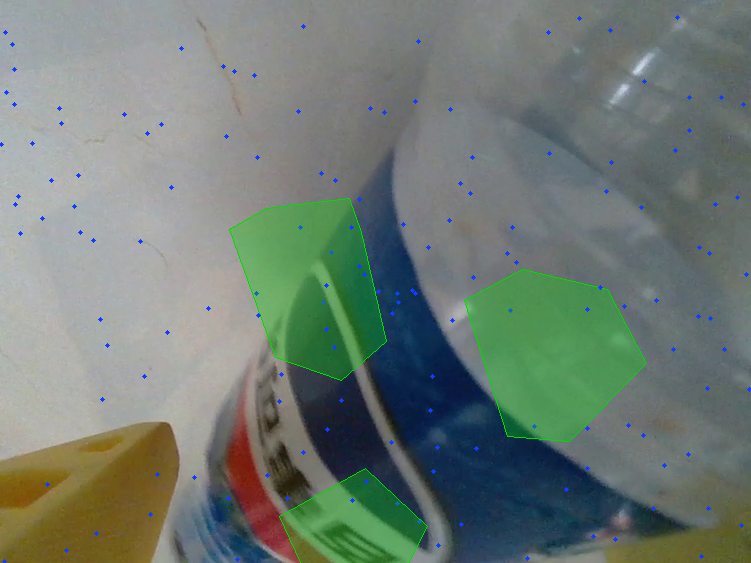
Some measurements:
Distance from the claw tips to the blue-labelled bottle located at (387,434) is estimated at 36 millimeters.
